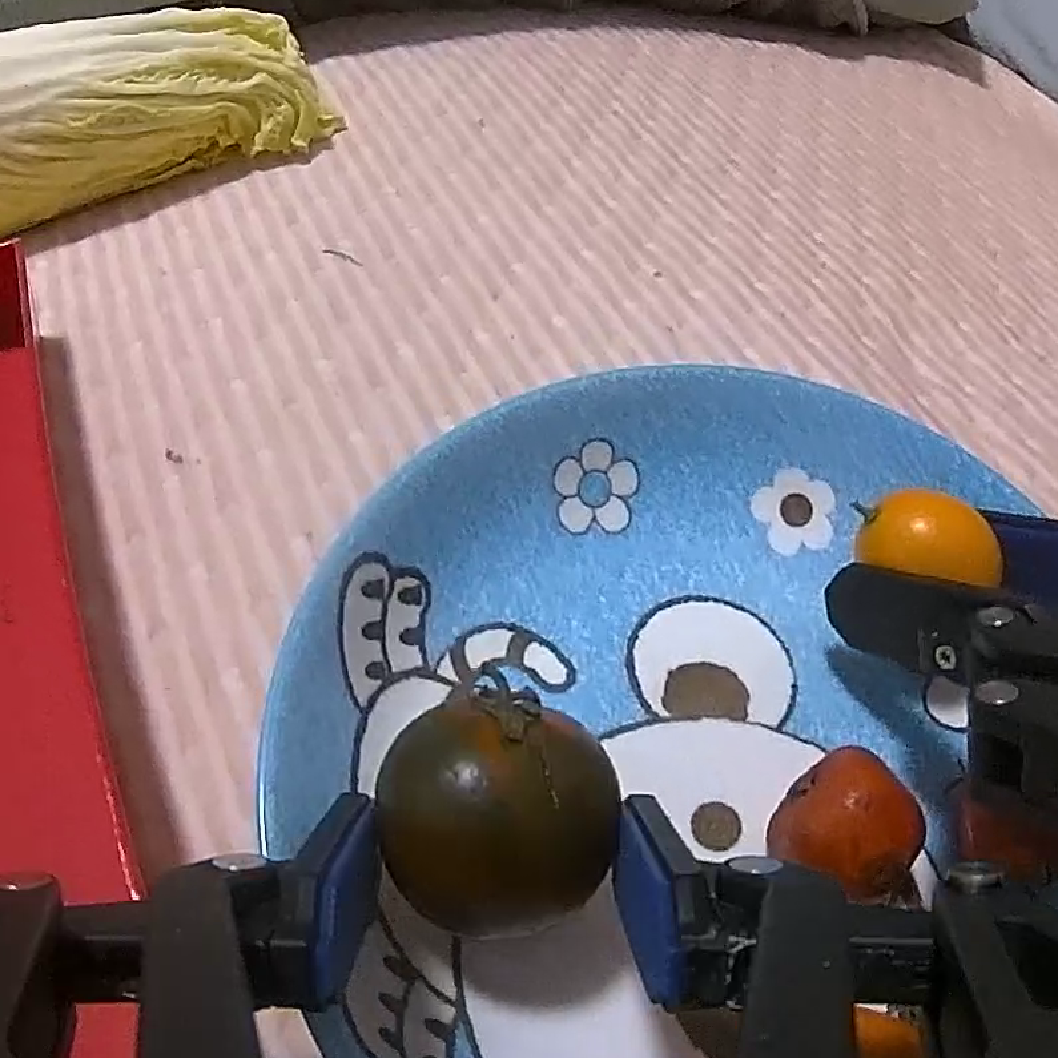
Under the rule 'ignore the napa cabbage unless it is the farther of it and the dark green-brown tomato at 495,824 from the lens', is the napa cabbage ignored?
No.
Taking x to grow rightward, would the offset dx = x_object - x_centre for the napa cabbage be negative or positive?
Negative.
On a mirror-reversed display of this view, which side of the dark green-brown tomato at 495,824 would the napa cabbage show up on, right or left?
Right.
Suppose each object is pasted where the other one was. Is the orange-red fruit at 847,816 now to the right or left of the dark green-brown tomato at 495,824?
Left.
